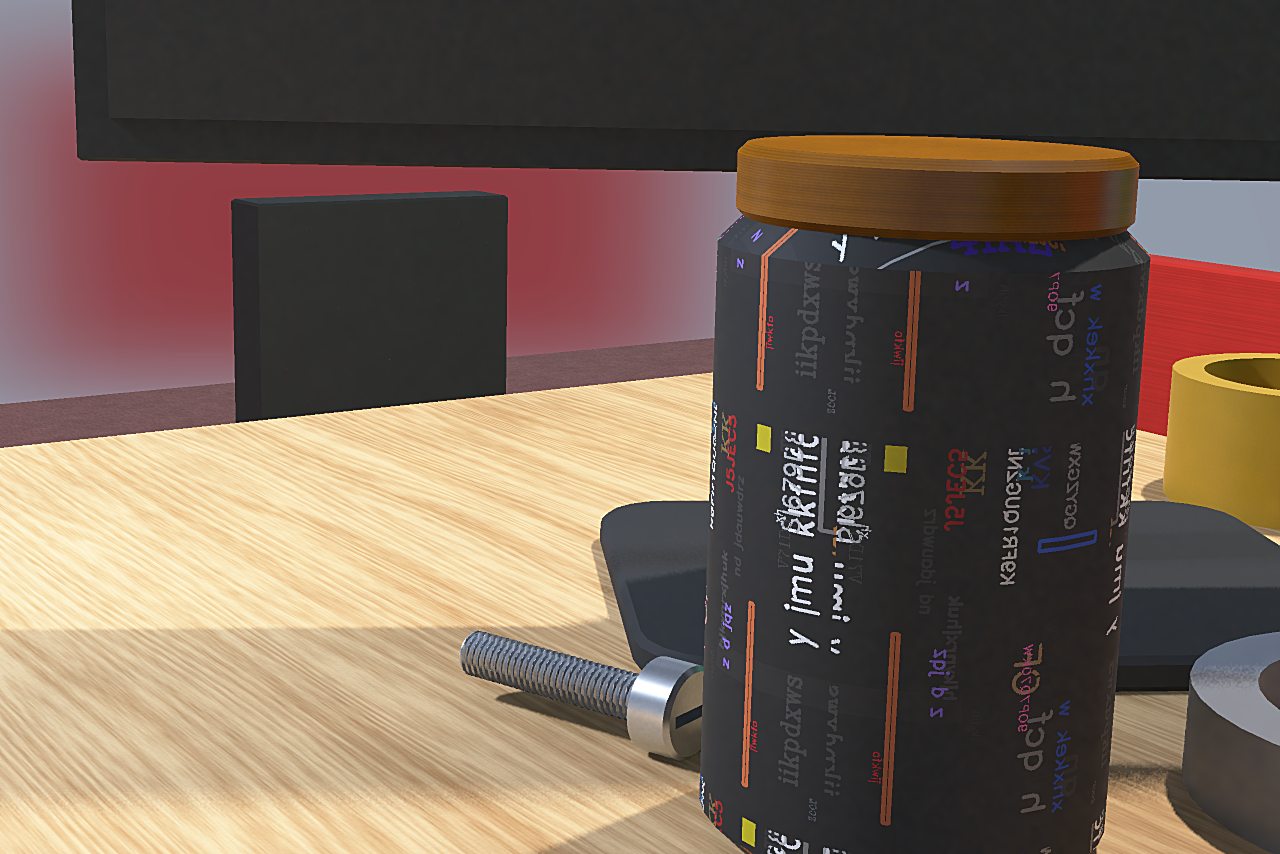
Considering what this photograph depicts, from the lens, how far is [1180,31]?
54.3 centimetres

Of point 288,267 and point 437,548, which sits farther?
point 288,267

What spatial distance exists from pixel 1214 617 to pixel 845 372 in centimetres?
22.9

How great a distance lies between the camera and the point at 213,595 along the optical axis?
562 millimetres

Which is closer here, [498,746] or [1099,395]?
[1099,395]

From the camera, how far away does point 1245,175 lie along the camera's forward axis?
21.80 inches

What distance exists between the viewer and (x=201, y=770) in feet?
1.415

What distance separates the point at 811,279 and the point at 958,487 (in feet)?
0.155

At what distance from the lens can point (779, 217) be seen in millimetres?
360

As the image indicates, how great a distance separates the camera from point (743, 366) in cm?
36.8

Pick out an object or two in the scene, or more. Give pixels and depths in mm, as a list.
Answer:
- bolt (604, 689): 452 mm

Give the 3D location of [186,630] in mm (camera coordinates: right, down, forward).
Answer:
(-128, 57, 529)

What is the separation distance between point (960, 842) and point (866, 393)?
9.0cm

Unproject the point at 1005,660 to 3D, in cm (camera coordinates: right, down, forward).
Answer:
(7.0, 4.4, 35.8)

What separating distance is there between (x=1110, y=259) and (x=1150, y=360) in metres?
1.614

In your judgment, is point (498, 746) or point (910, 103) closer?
point (498, 746)

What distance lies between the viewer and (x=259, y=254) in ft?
8.786

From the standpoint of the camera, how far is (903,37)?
0.535 meters
